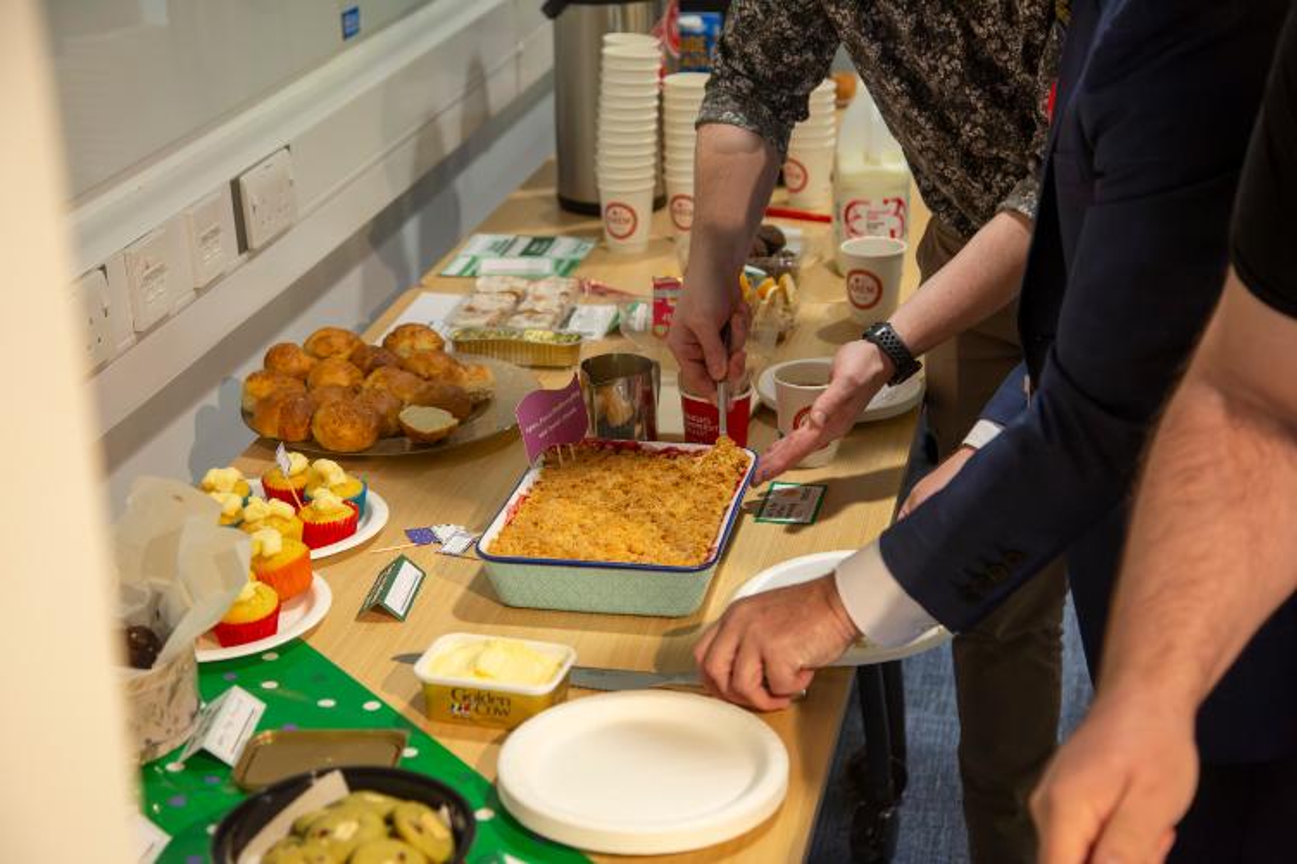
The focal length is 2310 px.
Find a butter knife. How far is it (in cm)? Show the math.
Position in the image: (628, 678)
Edge pixels: (571, 678), (701, 682)
Span in the image = √((701 - 571)² + (682 - 678)²) = 130 px
Physical span ≈ 11.3 cm
Distance = focal length · physical span / span in the image = 2310 · 11.3 / 130 = 200.8 cm
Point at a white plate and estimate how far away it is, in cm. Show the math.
Position in the image: (644, 773)
Edge pixels: (499, 773), (785, 770)
Span in the image = √((785 - 499)² + (773 - 770)²) = 286 px
Physical span ≈ 23.4 cm
Distance = focal length · physical span / span in the image = 2310 · 23.4 / 286 = 189.0 cm
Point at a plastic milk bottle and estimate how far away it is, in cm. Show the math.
Position in the image: (868, 178)
Edge pixels: (840, 271), (863, 85)
Span in the image = √((863 - 840)² + (271 - 85)²) = 187 px
Physical span ≈ 24.7 cm
Distance = focal length · physical span / span in the image = 2310 · 24.7 / 187 = 305.1 cm
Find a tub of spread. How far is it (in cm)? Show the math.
Position in the image: (492, 678)
Edge pixels: (419, 680), (566, 675)
Span in the image = √((566 - 419)² + (680 - 675)²) = 147 px
Physical span ≈ 12.5 cm
Distance = focal length · physical span / span in the image = 2310 · 12.5 / 147 = 196.4 cm
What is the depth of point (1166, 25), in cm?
178.5
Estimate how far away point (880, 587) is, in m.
1.92
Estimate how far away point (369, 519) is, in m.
2.32
